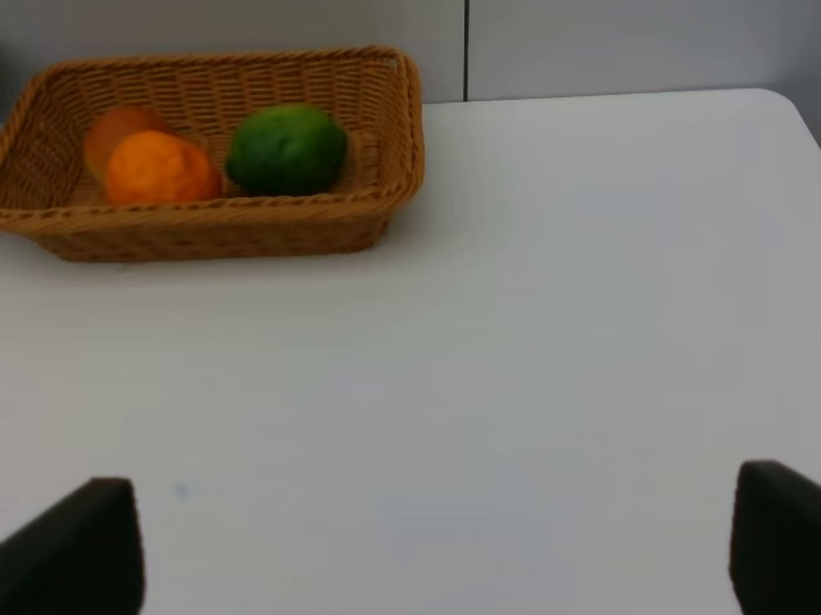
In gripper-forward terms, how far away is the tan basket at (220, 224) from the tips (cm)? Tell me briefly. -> The gripper's remaining advance to be level with the tan basket at (220, 224) is 37.7 cm.
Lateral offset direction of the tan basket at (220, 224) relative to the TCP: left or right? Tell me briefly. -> Aligning the TCP with the tan basket at (220, 224) requires a shift to the left.
